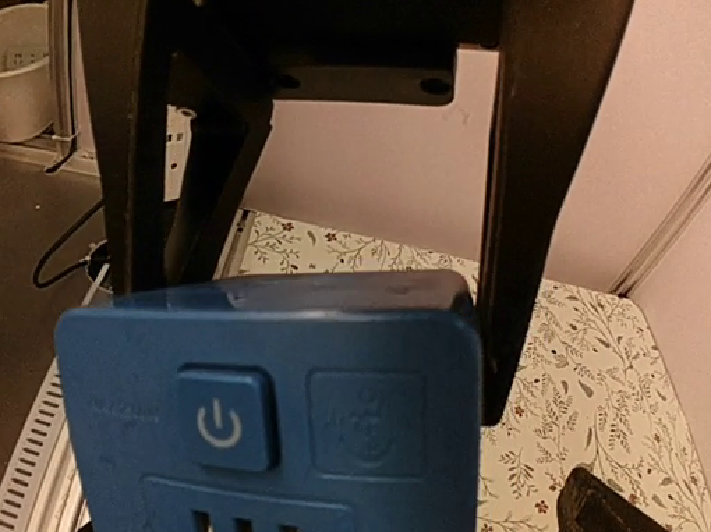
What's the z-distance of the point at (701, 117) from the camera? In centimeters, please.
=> 58.7 cm or so.
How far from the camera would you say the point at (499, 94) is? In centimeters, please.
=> Roughly 6.3 cm from the viewpoint.
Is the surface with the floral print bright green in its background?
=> No, it's cream or off-white.
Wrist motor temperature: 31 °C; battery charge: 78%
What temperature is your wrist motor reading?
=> My wrist motor is reading 31 °C.
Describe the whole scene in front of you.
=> A blue box-shaped object with a power symbol on its front is right in front of you, close to your dark gripper parts. Behind it is a pale surface printed with leaves and small flowers, bordered by plain light walls. To the left there is a dark floor with a black cable and a whitish bucket-like container.
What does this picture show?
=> It shows a close view of a blue boxy object with a power button, with dark gripper parts around it and a floral-patterned surface behind.
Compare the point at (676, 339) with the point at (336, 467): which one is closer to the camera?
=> Going with the point at (336, 467).
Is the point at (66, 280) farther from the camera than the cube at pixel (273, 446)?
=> Yes.
